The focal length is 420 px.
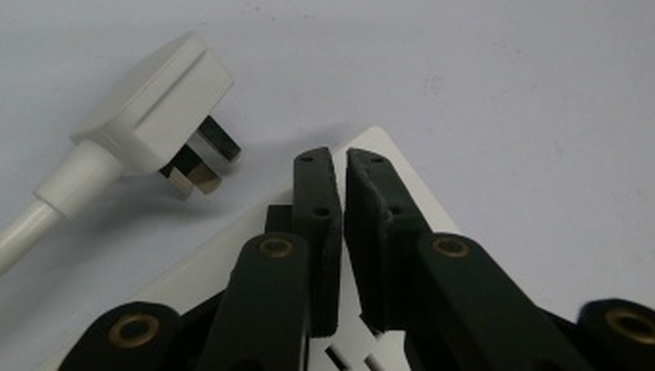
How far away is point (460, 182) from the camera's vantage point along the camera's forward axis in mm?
165

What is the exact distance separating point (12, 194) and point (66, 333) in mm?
40

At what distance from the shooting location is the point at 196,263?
97mm

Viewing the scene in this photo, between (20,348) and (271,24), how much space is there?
0.125 m

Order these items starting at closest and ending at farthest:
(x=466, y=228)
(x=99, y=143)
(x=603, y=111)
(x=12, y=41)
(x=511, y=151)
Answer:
1. (x=99, y=143)
2. (x=12, y=41)
3. (x=466, y=228)
4. (x=511, y=151)
5. (x=603, y=111)

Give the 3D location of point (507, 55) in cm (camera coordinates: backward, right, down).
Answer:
(-19.6, 8.3, -6.0)

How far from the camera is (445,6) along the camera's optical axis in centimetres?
18.9

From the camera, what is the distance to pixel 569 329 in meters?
0.063

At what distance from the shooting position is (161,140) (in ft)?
0.311

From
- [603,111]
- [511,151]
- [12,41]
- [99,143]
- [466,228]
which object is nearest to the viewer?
[99,143]

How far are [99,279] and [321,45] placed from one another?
109mm

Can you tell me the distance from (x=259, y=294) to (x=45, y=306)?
78 mm

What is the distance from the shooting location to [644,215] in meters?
0.203

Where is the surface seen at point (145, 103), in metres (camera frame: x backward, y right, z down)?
(-0.092, -0.041, -0.018)

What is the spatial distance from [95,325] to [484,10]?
204 mm

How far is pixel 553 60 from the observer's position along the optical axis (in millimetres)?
208

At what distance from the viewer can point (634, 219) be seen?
20.0cm

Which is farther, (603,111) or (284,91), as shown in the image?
(603,111)

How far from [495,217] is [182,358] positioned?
139mm

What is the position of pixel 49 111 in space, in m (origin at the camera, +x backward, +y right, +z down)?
(-0.116, -0.080, -0.021)

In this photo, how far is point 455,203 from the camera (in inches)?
6.36

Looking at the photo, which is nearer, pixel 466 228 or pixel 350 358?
pixel 350 358

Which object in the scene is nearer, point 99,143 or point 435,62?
point 99,143
